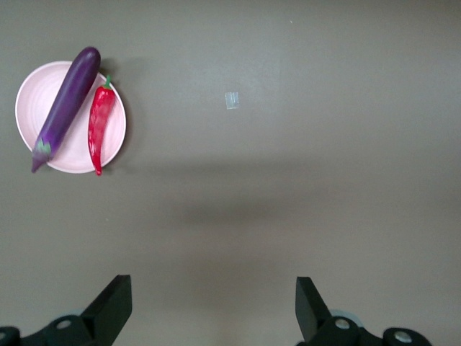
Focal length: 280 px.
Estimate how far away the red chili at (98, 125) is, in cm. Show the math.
True span ≈ 15.4 cm
Edge pixels: (92, 160), (108, 76)
Span in the image = √((108 - 92)² + (160 - 76)²) = 86 px
Depth = focal length · true span / span in the image = 280 · 15.4 / 86 = 50.1 cm
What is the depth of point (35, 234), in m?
0.579
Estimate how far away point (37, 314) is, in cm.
61.9
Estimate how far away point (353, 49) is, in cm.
50.7
